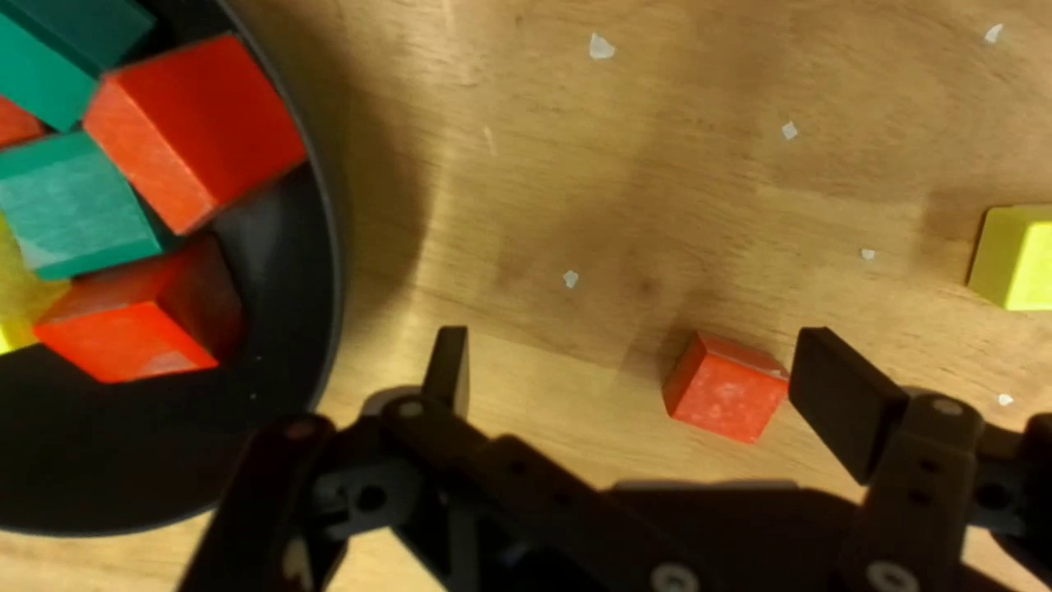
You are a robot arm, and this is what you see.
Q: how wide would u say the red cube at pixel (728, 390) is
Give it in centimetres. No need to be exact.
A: 4 cm
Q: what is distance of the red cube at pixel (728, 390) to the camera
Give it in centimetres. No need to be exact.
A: 20 cm
